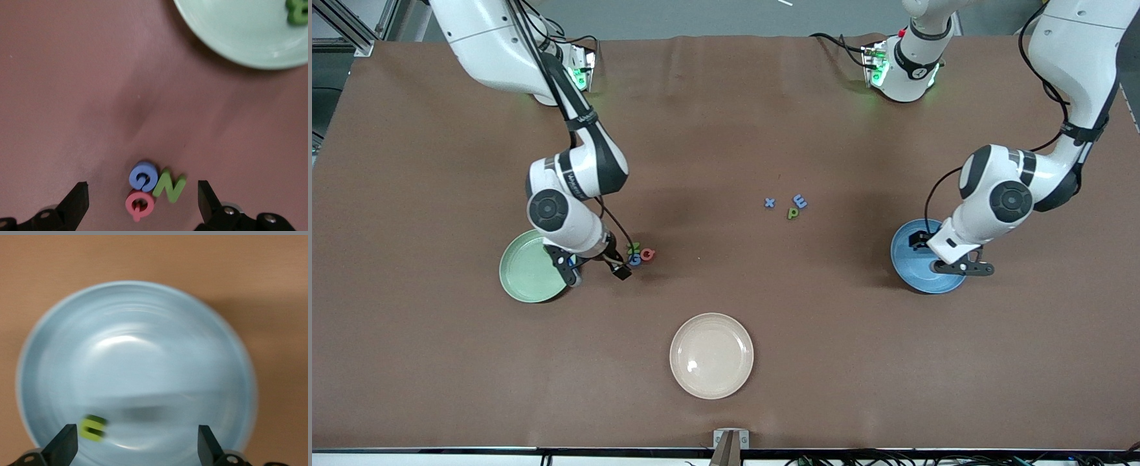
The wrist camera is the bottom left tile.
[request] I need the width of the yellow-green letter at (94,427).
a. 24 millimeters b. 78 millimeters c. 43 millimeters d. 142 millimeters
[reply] a. 24 millimeters
